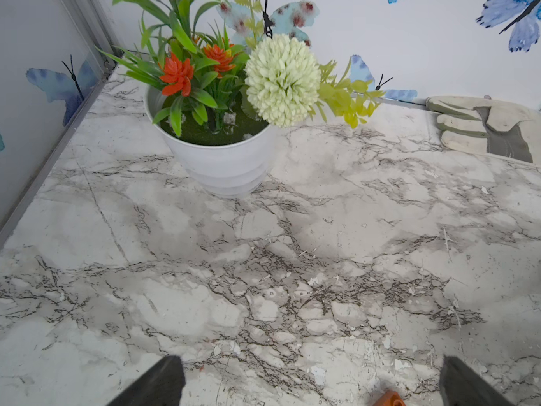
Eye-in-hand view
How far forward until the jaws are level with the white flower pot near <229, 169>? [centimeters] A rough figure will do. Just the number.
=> 19
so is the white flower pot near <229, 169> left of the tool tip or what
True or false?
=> True.
